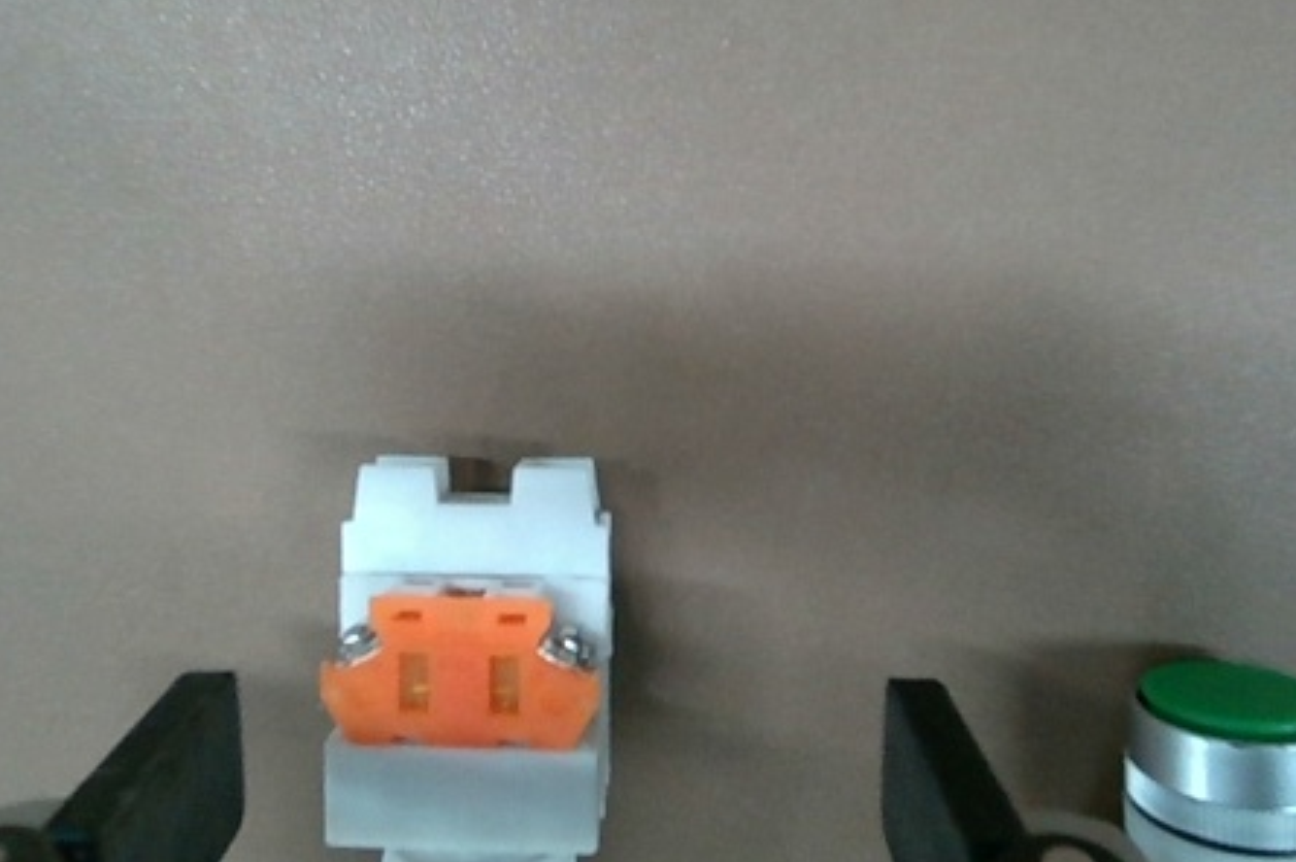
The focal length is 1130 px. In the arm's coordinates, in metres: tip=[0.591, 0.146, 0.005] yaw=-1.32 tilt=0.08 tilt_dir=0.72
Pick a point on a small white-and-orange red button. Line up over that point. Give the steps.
Small white-and-orange red button: pixel (467, 674)
Spot straight below the gripper: (561, 744)
Offset right in the image ≈ -0.012 m
Offset up in the image ≈ 0.015 m
Image right, in the arm's axes = (cos(yaw), sin(yaw)) = (cos(-1.32), sin(-1.32)) = (0.248, -0.969)
Image up, in the arm's axes = (-sin(yaw), cos(yaw)) = (0.969, 0.248)
Move = offset right × image right + offset up × image up = -0.012 × (0.248, -0.969) + 0.015 × (0.969, 0.248) = (0.012, 0.015) m
New position = tip + move = (0.591, 0.146) + (0.012, 0.015) = (0.603, 0.161) m
Length of the move = √(0.012² + 0.015²) = 0.019 m
Already lined up (within 0.02 m)? 0.019 < 0.02, so yes
